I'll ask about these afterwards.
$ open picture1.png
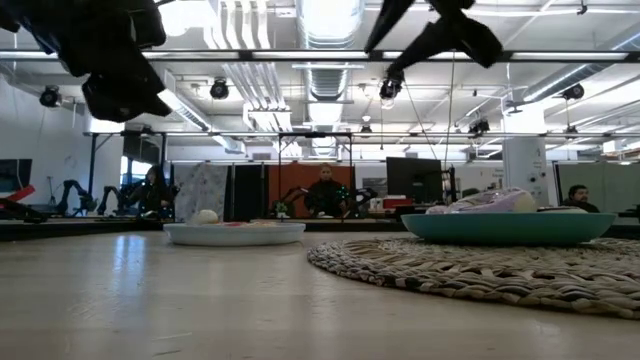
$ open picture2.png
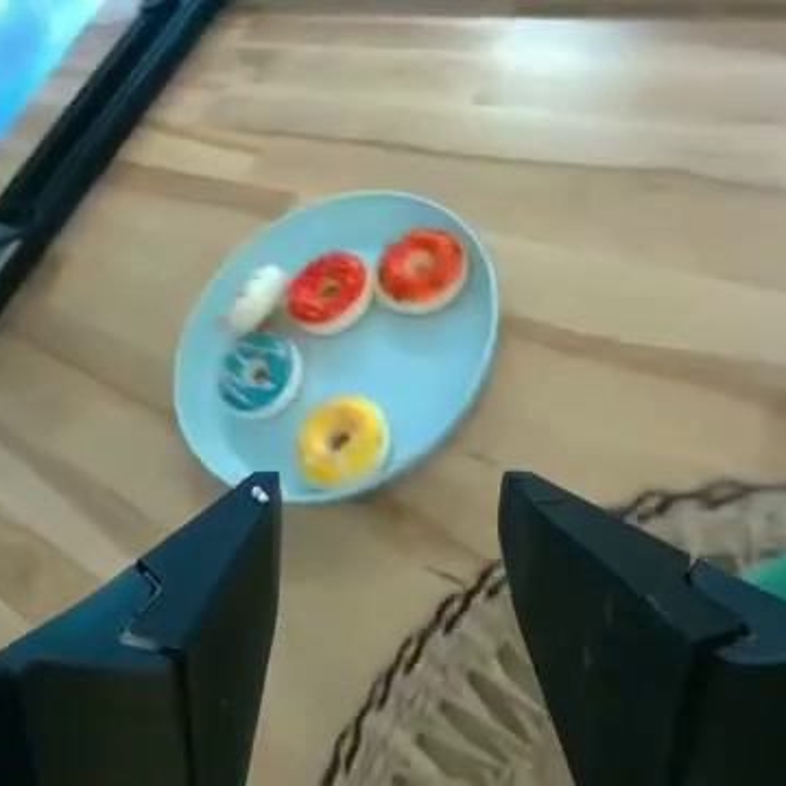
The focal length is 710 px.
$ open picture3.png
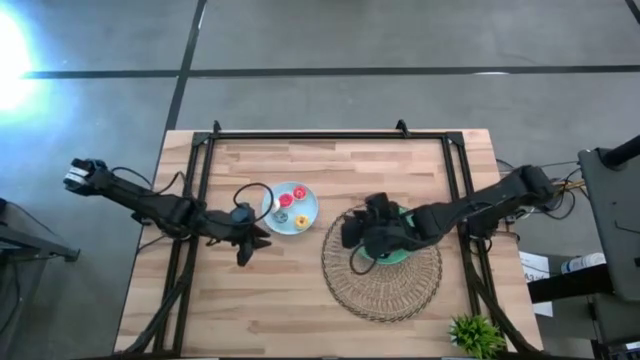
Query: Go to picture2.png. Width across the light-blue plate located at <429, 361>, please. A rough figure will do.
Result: around 18 cm
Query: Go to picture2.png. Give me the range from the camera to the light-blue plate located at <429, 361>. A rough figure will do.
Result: around 35 cm
